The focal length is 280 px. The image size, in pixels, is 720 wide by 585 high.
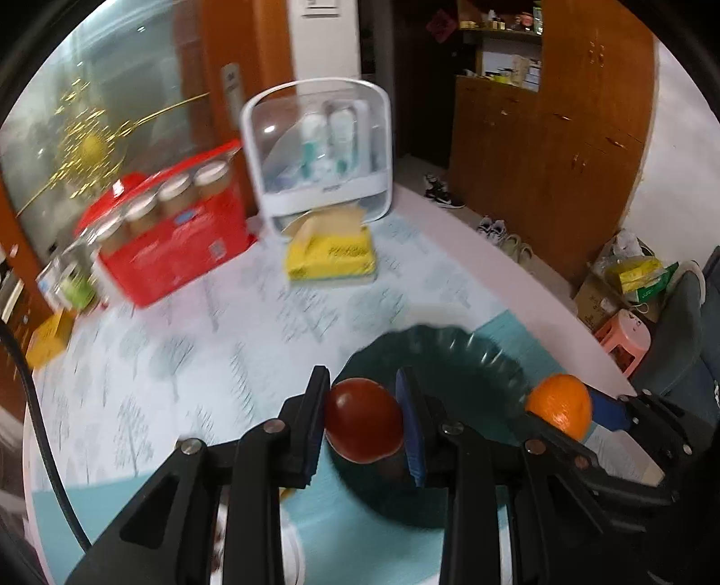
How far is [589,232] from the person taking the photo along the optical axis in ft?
3.950

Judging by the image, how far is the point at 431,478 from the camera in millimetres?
65

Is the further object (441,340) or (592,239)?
(592,239)

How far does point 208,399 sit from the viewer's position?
0.994ft

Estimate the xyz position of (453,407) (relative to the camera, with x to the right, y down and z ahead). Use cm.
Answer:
(10.7, 13.0, 28.4)

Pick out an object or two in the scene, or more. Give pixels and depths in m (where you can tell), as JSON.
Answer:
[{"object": "pink stool", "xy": [624, 339]}, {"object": "scalloped green plate", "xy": [476, 360], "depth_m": 0.315}]

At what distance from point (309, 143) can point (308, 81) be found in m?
0.131

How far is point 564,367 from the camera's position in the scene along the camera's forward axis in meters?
0.306

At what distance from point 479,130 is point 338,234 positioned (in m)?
1.810

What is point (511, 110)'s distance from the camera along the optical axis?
128.0 centimetres

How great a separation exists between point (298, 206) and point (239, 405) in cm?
33.1

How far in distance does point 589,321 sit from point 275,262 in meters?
1.593

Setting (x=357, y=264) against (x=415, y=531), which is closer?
(x=415, y=531)

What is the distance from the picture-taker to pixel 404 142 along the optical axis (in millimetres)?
2927

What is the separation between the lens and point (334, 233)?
0.415 m

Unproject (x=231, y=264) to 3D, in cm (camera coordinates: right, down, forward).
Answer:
(-24.7, -5.6, 49.5)

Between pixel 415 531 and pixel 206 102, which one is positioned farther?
pixel 206 102

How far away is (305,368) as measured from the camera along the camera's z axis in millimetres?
337
